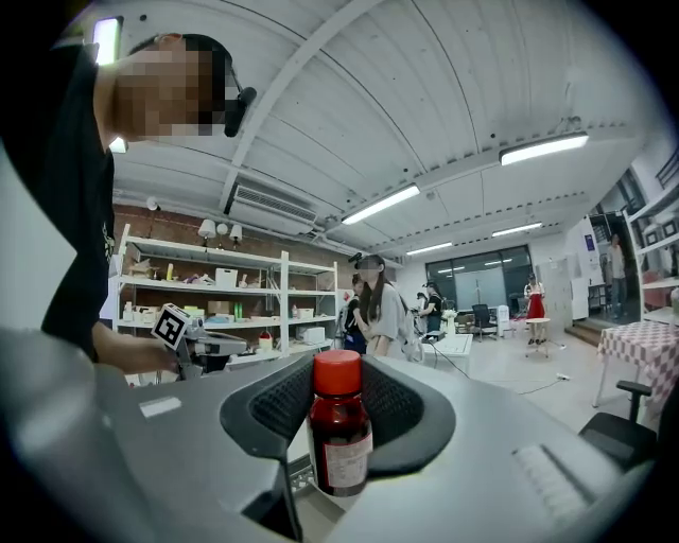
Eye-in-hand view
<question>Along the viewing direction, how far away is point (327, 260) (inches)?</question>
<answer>142.9</answer>
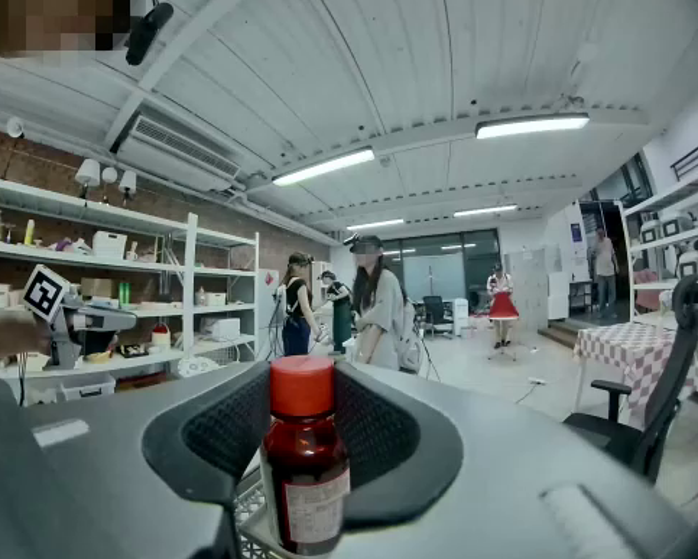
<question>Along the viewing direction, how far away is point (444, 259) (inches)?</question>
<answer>198.9</answer>
